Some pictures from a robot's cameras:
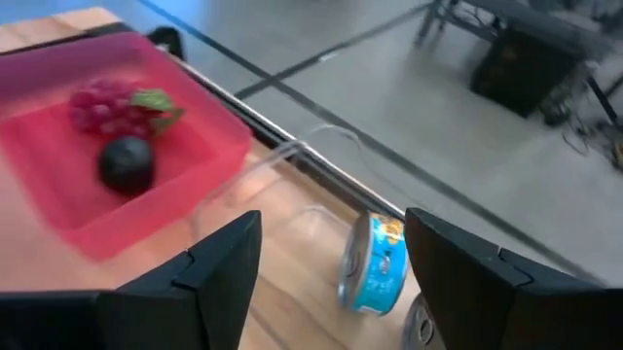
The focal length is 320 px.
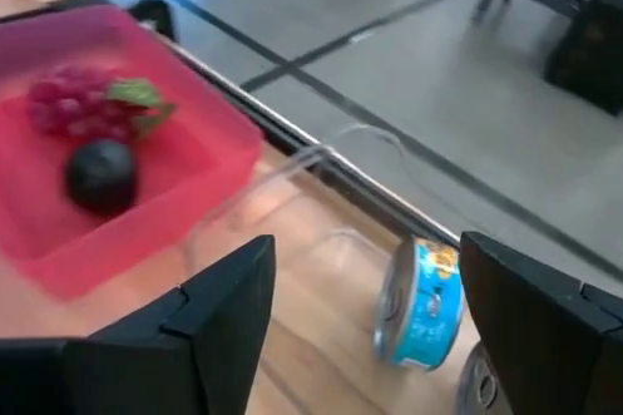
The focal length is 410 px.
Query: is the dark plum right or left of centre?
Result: left
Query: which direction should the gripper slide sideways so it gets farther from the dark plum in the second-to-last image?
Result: right
